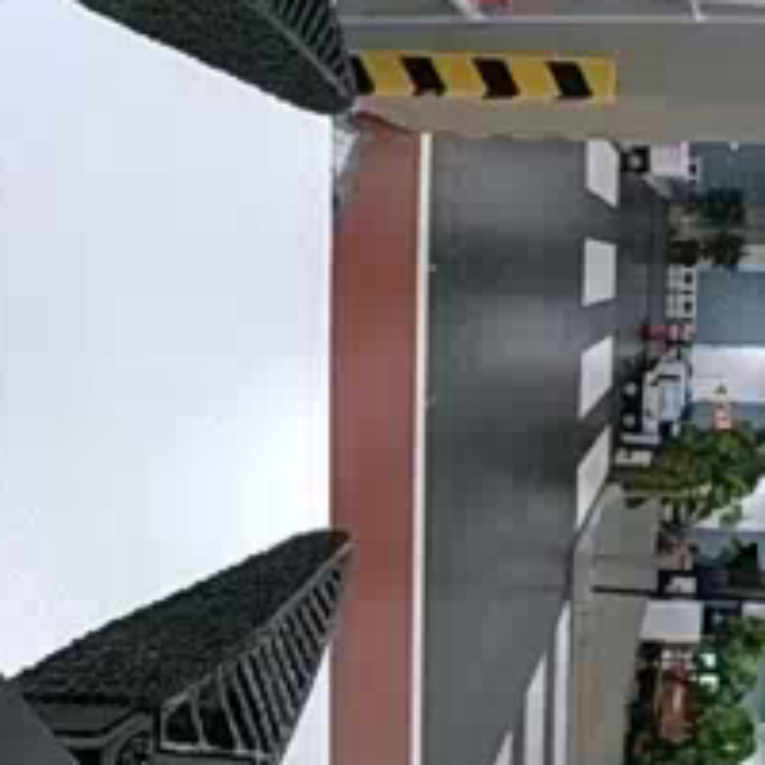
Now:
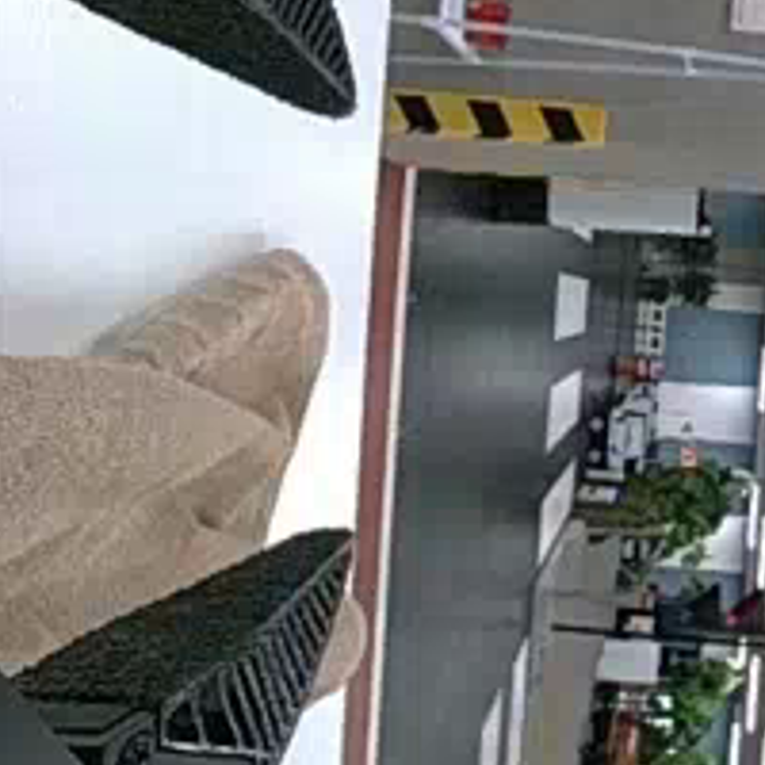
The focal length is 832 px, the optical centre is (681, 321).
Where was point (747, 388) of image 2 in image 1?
out of view
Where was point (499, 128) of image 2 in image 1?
[506, 86]
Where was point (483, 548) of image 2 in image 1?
[518, 516]
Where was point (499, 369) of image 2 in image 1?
[527, 337]
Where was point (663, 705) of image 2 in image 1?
[707, 663]
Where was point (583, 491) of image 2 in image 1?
[619, 456]
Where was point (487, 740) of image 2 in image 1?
[533, 701]
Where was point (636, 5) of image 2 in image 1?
out of view
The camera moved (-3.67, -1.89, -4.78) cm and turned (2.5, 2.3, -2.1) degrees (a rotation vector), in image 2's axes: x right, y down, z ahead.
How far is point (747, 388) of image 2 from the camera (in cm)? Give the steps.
Same point in image 1: out of view, so can't triangulate
Depth by eye ≈ 1001.7 cm
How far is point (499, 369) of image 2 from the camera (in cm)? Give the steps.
Same point in image 1: (527, 337)
Lens distortion: small
With the camera's turn undone = (527, 337) rotated by (-2.5, -2.3, 2.1) degrees = (491, 367)
Shift in x = 491 - 499 = -8 px, too small to triangulate
Depth by eye ≈ 477.9 cm
